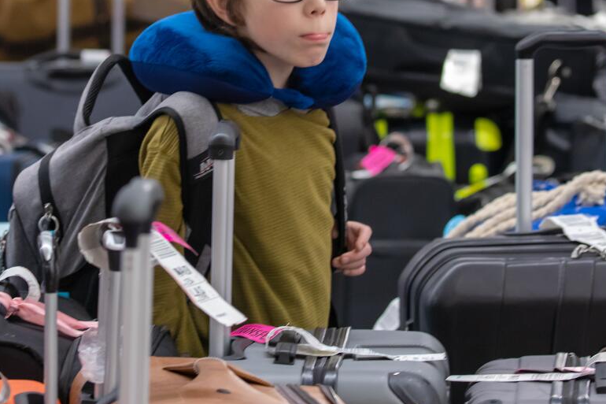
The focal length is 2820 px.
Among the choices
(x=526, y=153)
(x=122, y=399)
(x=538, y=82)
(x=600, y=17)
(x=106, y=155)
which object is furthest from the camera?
(x=600, y=17)

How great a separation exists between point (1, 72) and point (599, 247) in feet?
15.1

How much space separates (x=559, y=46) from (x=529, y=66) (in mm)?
72

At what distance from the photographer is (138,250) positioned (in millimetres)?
3244

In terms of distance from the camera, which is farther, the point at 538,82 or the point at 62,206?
the point at 538,82

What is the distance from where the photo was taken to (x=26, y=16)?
1112 cm

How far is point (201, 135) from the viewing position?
461 centimetres

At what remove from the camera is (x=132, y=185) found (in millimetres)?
3298

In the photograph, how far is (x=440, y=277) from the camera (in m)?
5.21

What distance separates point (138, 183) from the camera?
3308 mm

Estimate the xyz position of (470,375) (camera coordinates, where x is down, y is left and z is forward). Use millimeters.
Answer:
(302, -292, 4936)

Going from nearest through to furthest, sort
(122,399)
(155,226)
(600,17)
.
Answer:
(122,399), (155,226), (600,17)

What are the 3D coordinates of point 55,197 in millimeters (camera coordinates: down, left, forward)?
(-8, 420, 4800)

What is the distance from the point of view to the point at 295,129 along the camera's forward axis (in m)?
4.89

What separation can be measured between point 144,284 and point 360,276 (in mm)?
4056

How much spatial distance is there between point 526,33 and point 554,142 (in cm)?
40

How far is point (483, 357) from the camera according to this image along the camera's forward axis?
520cm

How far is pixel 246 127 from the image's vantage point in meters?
4.75

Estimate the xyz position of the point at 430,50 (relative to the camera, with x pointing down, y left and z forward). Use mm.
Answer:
(-478, -402, 8930)

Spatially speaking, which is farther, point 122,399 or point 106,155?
point 106,155

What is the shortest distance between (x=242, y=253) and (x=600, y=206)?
6.17ft

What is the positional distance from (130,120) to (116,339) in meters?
0.90

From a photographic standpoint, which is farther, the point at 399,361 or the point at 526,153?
the point at 526,153
